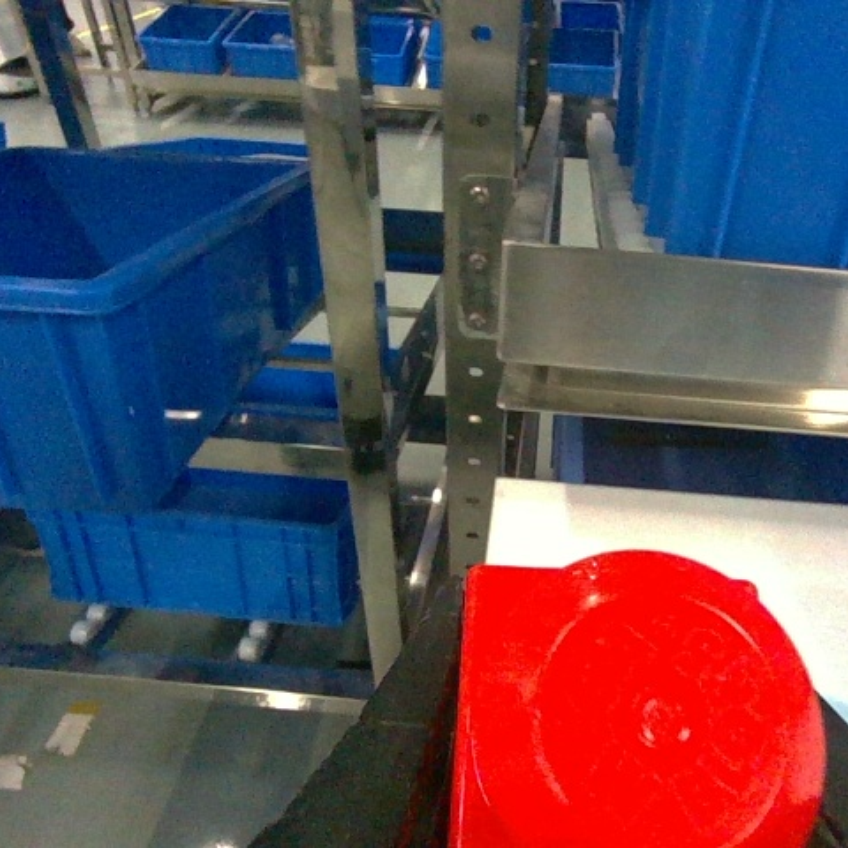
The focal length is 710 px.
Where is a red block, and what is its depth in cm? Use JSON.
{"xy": [635, 707], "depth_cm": 6.4}
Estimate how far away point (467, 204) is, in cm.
49.5
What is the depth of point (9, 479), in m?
0.469
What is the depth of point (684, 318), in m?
0.370
